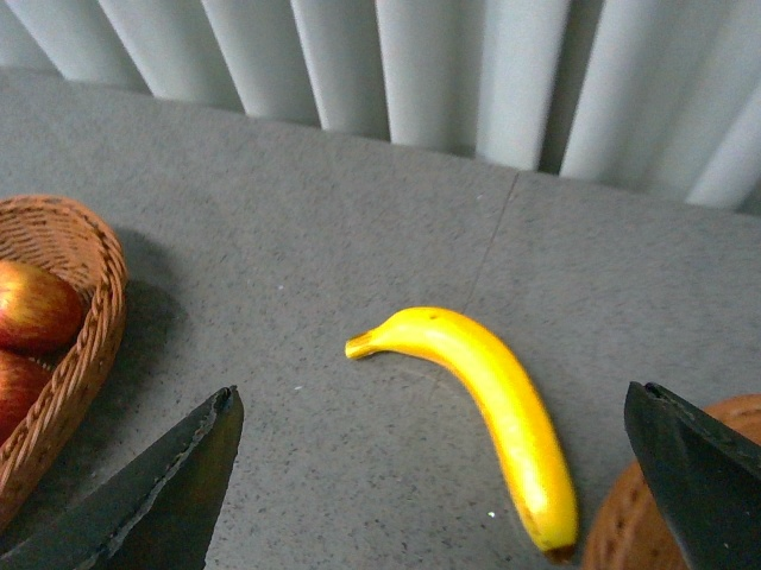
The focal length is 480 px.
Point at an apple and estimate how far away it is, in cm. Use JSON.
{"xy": [41, 308], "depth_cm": 33.5}
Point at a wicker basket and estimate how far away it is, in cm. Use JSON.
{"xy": [49, 232], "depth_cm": 40.4}
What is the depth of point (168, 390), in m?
0.359
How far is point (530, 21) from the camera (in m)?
0.344
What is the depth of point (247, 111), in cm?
53.6
